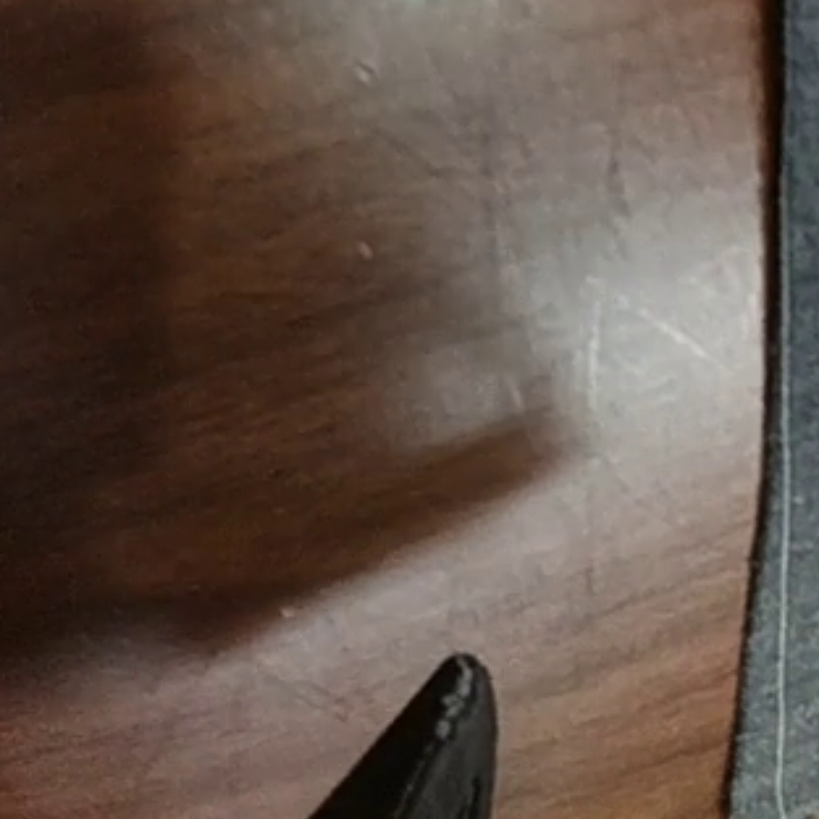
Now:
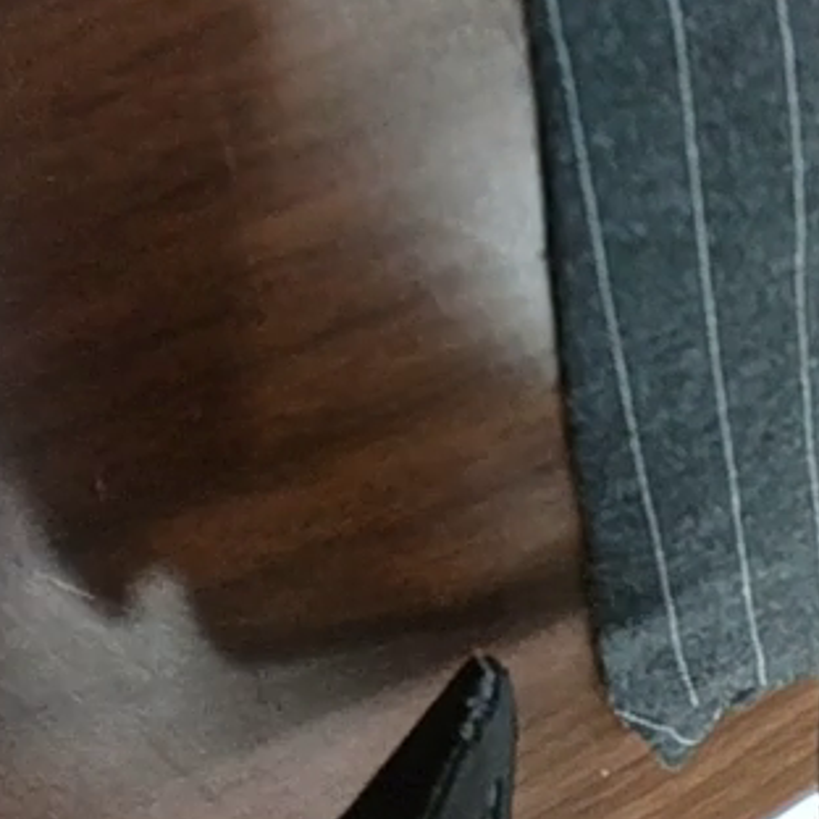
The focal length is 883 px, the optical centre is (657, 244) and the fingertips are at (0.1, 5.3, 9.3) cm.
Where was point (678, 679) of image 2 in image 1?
[776, 808]
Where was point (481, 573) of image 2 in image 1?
[667, 739]
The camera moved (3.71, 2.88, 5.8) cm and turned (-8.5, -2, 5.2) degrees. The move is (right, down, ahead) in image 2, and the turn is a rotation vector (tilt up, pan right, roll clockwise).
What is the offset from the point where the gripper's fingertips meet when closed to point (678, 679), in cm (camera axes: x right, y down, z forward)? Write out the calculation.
Same point in image 1: (776, 808)
Lens distortion: too large to triangulate
Depth by eye ~ 11.6 cm
Right of the camera ~ 0.3 cm
Down from the camera ~ 6.2 cm
From the fingertips = (right, down, depth) - fingertips = (0.3, 6.2, 11.6) - (0.1, 5.3, 9.3) = (0.2, 0.9, 2.3) cm
Between the fingers? no
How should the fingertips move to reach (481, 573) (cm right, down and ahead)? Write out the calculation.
Same point in image 1: (667, 739)
Lens distortion: too large to triangulate
Depth by eye ~ 9.9 cm
Right of the camera ~ -2.1 cm
Down from the camera ~ 3.9 cm
From the fingertips = (right, down, depth) - fingertips = (-2.1, 3.9, 9.9) - (0.1, 5.3, 9.3) = (-2.2, -1.4, 0.6) cm
Between the fingers? maybe
